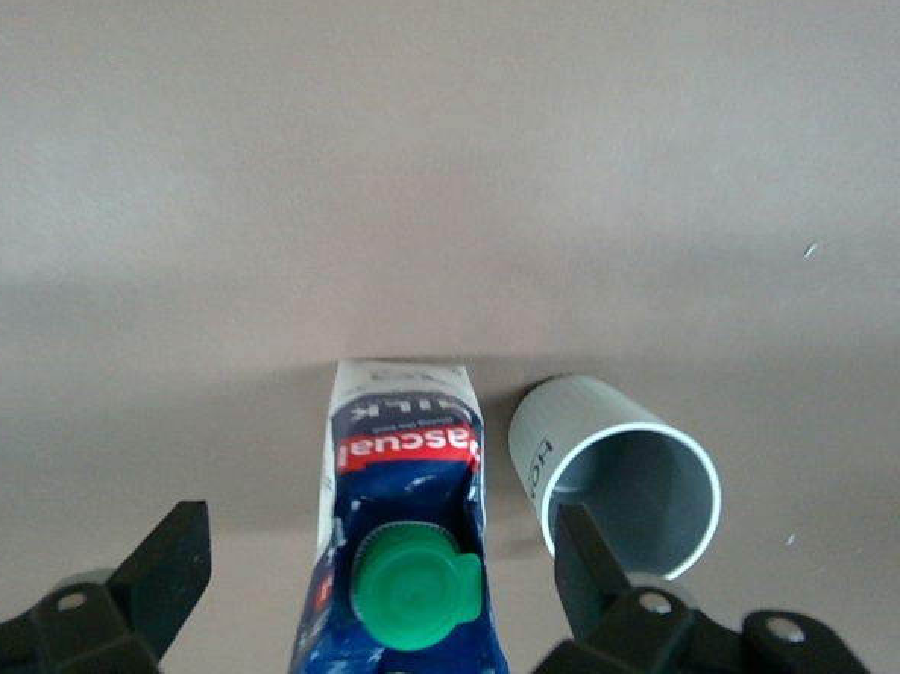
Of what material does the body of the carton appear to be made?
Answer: Coated cardboard
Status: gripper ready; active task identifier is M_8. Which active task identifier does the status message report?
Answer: The active task identifier is M_8.
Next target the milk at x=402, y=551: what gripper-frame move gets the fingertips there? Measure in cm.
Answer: Travel 0.5 cm to the right, 0.9 cm down and 1.0 cm forward.
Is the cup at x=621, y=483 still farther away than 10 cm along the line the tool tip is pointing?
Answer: Yes.
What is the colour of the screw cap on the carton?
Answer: Green
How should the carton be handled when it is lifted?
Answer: It should be held gently by its sides and kept upright, so that it is neither crushed nor spilled.
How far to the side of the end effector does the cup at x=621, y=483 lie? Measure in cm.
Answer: Close to 12.9 cm to the right.
